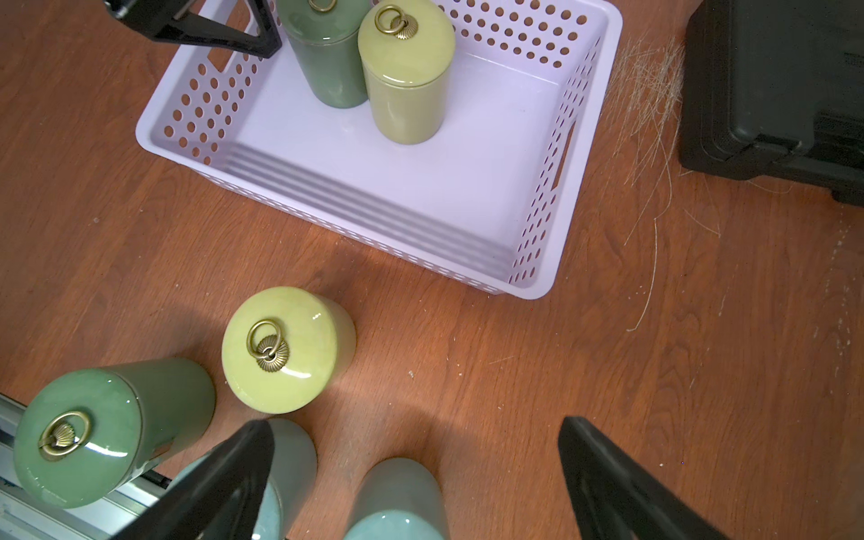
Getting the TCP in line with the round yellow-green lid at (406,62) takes 1.2 cm to the left and 11.5 cm up.
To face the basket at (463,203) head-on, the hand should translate 4.4 cm to the right and 0.3 cm up.
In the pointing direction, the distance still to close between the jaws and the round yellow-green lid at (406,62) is 21.7 cm.
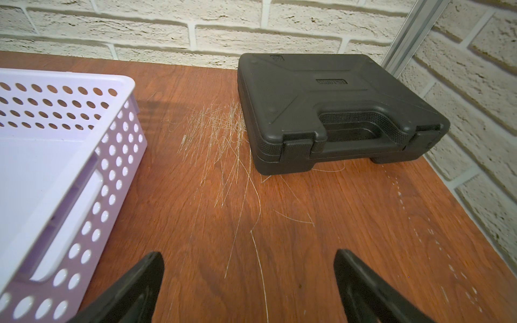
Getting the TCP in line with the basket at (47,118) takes 23.1 cm to the left and 3.5 cm up.
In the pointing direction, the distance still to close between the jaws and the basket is 13.7 cm.
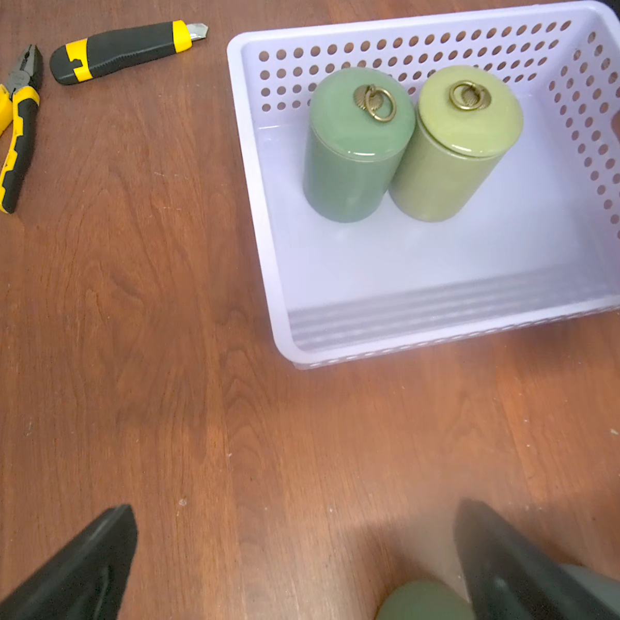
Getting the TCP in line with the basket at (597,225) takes 29.2 cm to the right and 1.1 cm up.
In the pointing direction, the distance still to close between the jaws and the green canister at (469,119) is 22.4 cm.
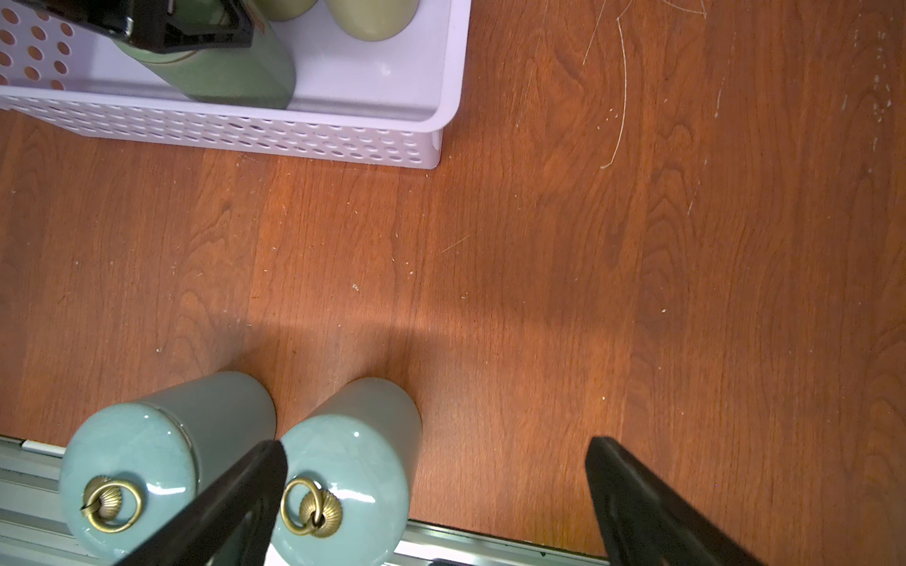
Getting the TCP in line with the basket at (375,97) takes 5.3 cm to the left and 9.6 cm up.
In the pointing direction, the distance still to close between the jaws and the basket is 22.7 cm.
